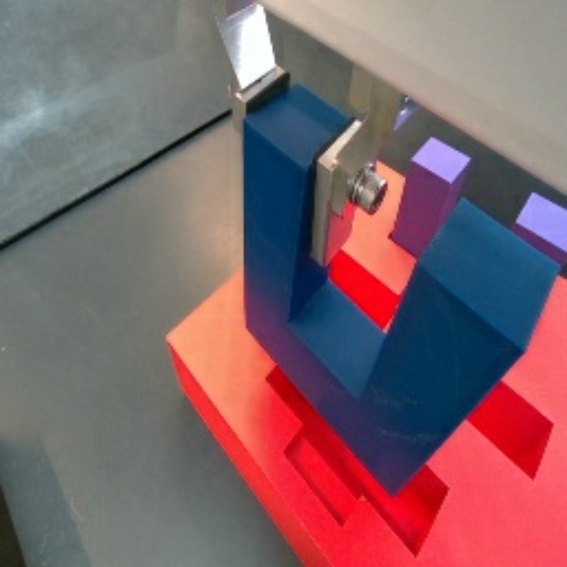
Which is nearer to the camera, would you say: pixel (417, 65) or pixel (537, 244)?
=> Pixel (417, 65).
How far back from the lens is pixel (317, 355)?
=> 15.8cm.
How far off is pixel (470, 519) from pixel (417, 65)?
=> 17.3cm.
What's the camera's distance to pixel (470, 519)?
=> 17.1cm.
Tell me if pixel (29, 413) is nearer to the camera than 41cm. (yes/no)
=> Yes.
